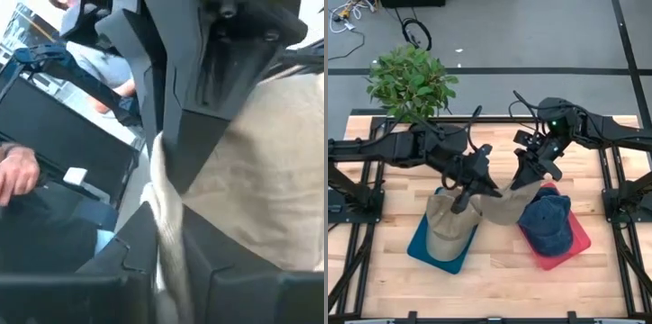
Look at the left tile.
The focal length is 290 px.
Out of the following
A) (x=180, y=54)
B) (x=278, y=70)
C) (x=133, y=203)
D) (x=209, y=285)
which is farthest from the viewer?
(x=133, y=203)

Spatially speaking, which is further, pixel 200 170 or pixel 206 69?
pixel 200 170

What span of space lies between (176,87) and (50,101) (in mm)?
2502

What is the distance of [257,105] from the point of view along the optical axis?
0.134 meters

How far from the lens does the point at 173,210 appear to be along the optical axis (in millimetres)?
93

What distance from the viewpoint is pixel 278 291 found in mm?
42

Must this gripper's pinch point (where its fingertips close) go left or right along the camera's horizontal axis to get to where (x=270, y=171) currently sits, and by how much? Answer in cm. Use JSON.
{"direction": "right", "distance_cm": 4.7}

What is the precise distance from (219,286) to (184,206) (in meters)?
0.039

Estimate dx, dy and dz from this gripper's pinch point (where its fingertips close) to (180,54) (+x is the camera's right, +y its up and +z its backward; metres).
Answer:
(0.006, 0.059, -0.001)

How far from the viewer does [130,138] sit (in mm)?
2997

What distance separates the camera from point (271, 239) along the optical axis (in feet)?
0.460

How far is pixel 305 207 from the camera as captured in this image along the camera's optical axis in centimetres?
13.6

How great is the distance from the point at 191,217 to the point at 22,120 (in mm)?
2356

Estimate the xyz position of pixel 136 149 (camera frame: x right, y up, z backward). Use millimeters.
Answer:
(-267, 132, -2955)

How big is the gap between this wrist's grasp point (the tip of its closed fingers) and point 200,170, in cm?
3.6

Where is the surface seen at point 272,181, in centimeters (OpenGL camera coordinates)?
(4.9, -0.9, -13.4)

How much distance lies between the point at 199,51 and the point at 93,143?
253.9 cm

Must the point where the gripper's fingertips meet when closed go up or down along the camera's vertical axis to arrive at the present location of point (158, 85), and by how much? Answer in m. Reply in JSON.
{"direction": "up", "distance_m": 0.053}

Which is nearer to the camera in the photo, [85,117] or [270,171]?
[270,171]

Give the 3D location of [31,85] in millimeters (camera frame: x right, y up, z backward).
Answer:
(-1075, 632, -2302)

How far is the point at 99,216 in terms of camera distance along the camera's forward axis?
160.8cm

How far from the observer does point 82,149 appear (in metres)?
2.456

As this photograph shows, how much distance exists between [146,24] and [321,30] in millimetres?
657

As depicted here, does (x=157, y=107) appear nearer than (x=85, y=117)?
Yes

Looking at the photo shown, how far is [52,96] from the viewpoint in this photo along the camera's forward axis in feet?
7.894

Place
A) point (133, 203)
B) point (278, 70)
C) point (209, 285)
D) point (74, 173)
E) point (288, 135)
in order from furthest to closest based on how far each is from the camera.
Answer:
point (133, 203) → point (74, 173) → point (278, 70) → point (288, 135) → point (209, 285)

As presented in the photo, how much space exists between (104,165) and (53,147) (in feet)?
1.594
